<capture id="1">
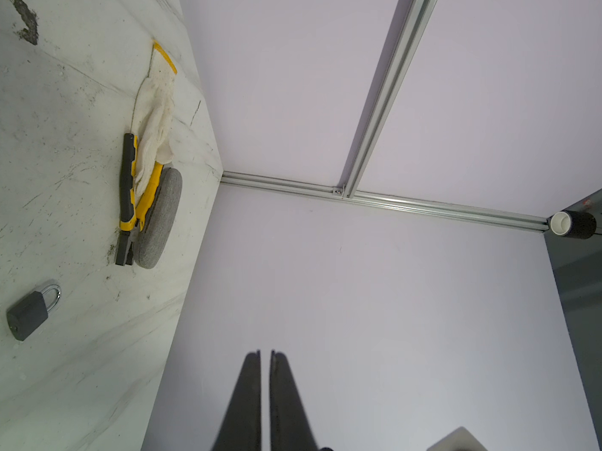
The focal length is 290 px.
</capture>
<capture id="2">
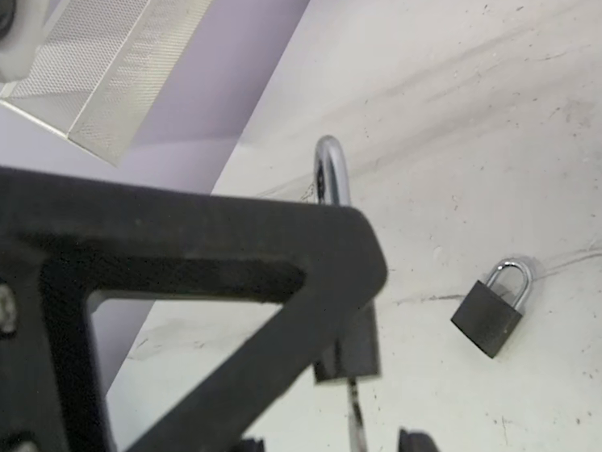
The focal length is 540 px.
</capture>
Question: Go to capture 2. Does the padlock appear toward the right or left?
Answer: right

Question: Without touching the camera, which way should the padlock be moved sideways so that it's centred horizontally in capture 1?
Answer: right

